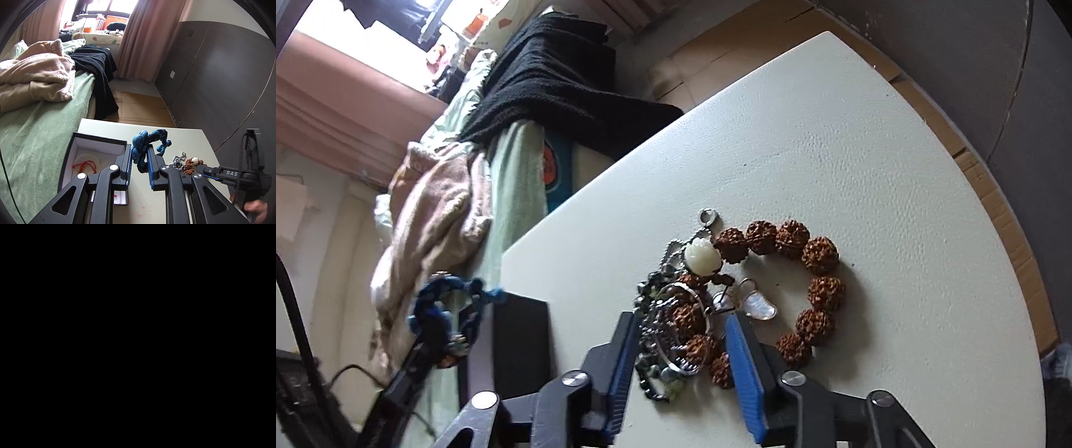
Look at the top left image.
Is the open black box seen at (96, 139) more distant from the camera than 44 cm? No
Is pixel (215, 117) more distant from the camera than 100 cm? No
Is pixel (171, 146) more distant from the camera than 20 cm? Yes
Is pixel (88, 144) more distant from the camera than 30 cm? No
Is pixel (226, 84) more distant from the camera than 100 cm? No
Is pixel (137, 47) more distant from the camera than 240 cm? No
